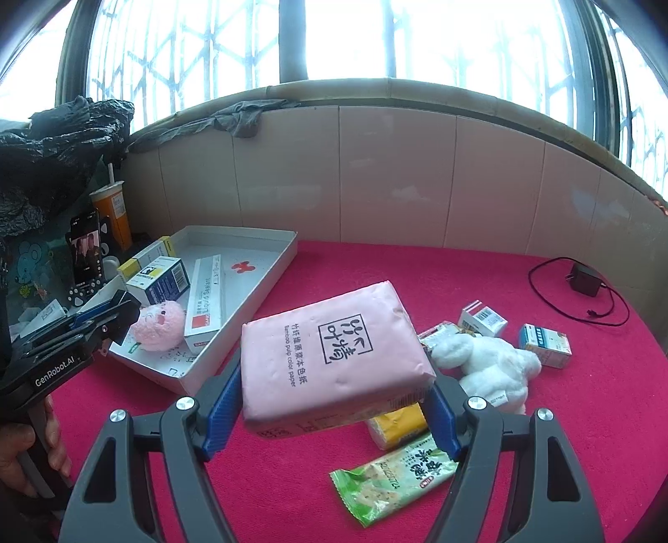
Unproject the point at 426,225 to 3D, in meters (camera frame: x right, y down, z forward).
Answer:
(0.174, -0.102, 0.435)

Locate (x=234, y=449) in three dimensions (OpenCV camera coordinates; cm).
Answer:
(-7.7, 13.5, 16.4)

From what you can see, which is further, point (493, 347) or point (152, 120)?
point (152, 120)

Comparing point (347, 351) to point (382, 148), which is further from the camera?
point (382, 148)

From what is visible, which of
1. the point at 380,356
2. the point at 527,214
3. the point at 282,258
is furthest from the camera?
the point at 527,214

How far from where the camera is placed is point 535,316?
0.28 metres

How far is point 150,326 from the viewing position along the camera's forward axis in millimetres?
221

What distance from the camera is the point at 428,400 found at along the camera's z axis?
0.09 meters

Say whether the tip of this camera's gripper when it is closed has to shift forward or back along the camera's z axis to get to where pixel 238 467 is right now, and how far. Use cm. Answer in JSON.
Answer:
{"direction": "forward", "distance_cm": 2.2}

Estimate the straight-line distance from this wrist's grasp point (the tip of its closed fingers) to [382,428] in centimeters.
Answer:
8.2

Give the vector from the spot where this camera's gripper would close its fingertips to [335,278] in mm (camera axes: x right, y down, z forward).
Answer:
(6, -41, 244)

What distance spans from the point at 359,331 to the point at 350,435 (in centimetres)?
13.4

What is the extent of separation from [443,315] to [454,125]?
12.23 inches

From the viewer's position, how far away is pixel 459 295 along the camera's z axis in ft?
1.08

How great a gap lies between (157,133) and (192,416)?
584 millimetres

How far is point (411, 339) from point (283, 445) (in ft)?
0.49

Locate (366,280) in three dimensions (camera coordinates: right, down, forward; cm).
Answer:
(5.1, -0.1, 36.5)

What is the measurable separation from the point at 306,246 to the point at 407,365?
1.308 ft

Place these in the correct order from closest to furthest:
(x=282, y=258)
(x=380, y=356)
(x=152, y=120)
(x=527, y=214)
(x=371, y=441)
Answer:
(x=380, y=356) → (x=371, y=441) → (x=282, y=258) → (x=527, y=214) → (x=152, y=120)

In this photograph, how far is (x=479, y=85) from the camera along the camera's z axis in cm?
42.3

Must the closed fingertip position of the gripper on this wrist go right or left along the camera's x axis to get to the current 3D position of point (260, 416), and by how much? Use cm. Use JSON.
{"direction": "left", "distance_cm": 2.6}

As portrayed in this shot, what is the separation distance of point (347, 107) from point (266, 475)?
478 mm

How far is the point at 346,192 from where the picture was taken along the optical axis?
42.8cm

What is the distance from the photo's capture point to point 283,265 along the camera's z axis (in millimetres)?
367

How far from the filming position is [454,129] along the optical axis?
0.34 metres

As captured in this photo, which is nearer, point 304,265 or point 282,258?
point 282,258

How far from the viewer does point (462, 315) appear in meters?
0.26
